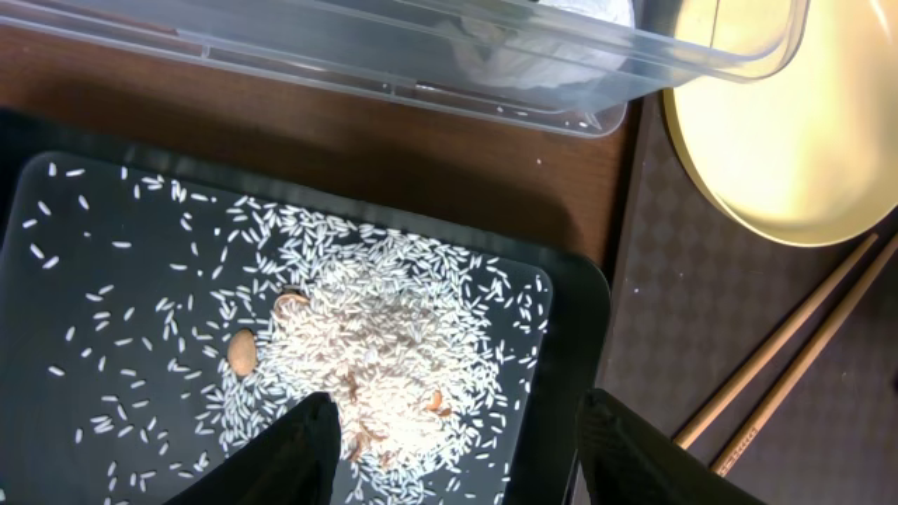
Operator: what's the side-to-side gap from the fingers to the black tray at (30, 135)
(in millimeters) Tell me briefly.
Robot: It's 164 millimetres to the left.
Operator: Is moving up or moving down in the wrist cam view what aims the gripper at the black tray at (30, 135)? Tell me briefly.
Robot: Should be up.
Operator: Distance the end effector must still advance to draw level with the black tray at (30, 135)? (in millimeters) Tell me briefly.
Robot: 106 millimetres more.
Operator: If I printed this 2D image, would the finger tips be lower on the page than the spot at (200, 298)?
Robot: Yes.
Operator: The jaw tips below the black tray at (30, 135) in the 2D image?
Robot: Yes.
